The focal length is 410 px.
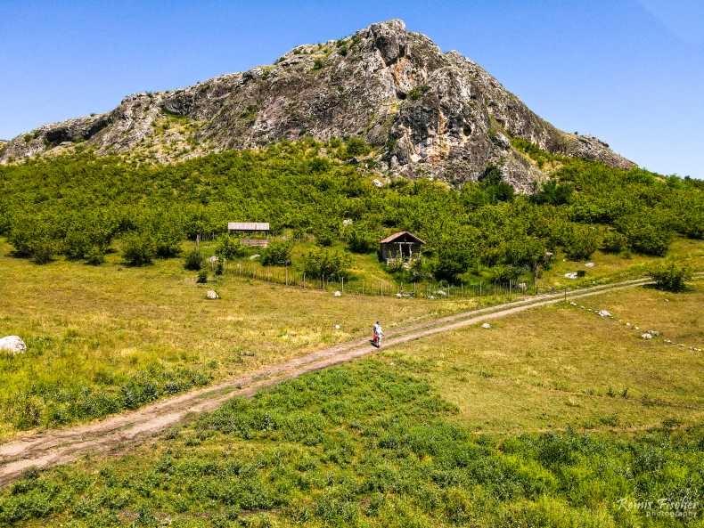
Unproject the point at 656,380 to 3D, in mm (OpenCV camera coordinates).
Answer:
(20202, 7750, 27500)

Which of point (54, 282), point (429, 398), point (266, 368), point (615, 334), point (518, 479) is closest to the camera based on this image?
point (518, 479)

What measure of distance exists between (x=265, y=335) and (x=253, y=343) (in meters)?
2.75

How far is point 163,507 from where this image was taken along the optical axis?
43.0 ft

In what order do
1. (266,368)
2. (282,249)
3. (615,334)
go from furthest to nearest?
(282,249) > (615,334) > (266,368)

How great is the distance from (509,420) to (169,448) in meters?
15.9

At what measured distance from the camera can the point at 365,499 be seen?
14.3 metres

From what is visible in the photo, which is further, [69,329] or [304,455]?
[69,329]

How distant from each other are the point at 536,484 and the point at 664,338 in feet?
106

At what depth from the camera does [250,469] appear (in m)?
15.4

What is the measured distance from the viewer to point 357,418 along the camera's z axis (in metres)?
21.2

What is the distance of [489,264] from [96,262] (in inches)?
2767

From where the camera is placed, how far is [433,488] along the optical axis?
14.8m

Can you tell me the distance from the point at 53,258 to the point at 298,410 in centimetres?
7568

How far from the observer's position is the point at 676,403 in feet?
76.5

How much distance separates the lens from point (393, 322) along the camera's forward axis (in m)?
44.8

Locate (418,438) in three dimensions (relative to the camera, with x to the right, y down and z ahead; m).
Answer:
(2.93, 7.71, 18.28)

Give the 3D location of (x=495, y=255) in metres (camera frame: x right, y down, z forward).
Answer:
(25.82, -1.60, 74.31)

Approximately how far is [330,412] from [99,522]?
440 inches

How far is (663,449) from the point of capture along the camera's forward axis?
1748 centimetres

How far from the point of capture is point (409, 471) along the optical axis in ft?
51.9

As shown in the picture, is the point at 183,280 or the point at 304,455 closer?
the point at 304,455

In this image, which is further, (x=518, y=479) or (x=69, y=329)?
(x=69, y=329)
